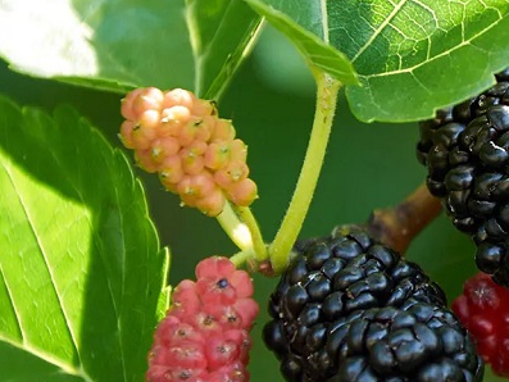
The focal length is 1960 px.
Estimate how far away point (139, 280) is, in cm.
17.8
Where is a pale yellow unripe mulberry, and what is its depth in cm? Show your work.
Pixel: (187, 148)
Edge pixels: (126, 94), (250, 203)
Span in the image = √((250 - 126)² + (203 - 94)²) = 165 px
Actual span ≈ 1.5 cm
Depth = focal length · actual span / span in the image = 1960 · 1.5 / 165 = 17.8 cm
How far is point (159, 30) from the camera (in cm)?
19.1
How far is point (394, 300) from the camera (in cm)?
17.0
